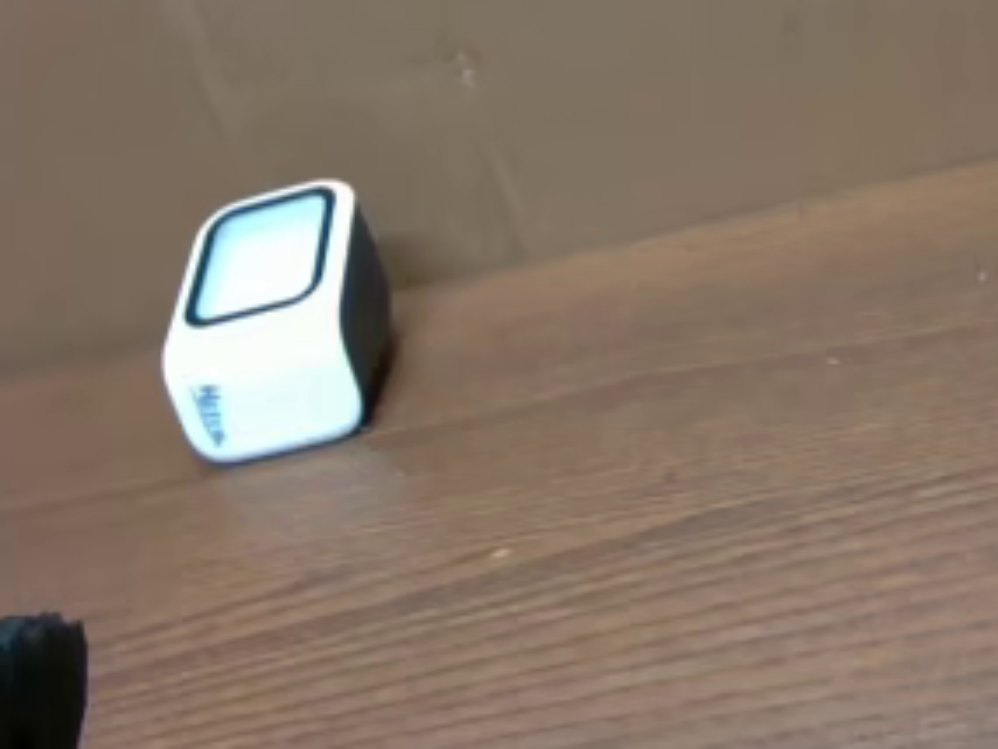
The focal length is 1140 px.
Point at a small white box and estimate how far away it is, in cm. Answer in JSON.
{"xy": [274, 344], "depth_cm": 52.2}
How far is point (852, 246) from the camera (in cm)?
57.2
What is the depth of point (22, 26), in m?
0.641
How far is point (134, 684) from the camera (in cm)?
42.0
